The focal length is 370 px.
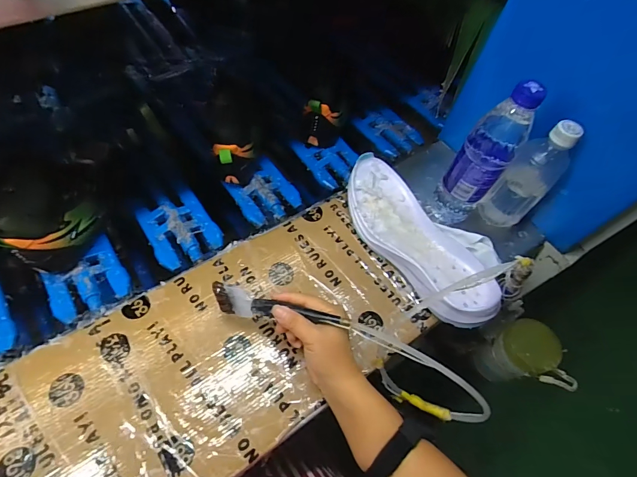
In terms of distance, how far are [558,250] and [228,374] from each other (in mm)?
531

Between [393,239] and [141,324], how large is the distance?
1.117 feet

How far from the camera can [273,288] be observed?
1.591 feet

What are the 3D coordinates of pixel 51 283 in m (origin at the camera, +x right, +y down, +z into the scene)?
(-0.360, 0.060, 0.503)

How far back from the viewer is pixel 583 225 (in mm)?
530

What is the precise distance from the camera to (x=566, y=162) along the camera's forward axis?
0.473 m

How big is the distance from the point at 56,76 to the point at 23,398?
1.981 ft

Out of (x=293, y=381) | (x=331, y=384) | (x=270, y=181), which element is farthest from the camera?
(x=270, y=181)

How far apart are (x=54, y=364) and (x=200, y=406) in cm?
16.9

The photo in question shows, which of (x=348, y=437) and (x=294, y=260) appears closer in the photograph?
(x=348, y=437)

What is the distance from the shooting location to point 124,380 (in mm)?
413

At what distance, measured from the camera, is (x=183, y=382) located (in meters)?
0.421

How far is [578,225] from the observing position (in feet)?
1.773

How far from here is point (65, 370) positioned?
0.412 metres

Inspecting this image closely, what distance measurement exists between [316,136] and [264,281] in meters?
0.286

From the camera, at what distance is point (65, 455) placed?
0.375 m

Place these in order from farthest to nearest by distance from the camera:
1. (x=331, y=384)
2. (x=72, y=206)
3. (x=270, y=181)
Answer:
(x=270, y=181), (x=72, y=206), (x=331, y=384)

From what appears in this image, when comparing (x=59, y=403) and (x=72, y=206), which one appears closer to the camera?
(x=59, y=403)

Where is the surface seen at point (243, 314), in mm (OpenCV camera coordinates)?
(-86, 87, 427)

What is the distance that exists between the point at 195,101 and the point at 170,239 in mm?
359

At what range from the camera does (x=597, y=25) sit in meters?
0.458

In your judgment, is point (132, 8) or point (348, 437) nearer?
point (348, 437)

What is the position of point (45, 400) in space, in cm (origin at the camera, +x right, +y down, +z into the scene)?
(-29.0, 17.2, 39.7)
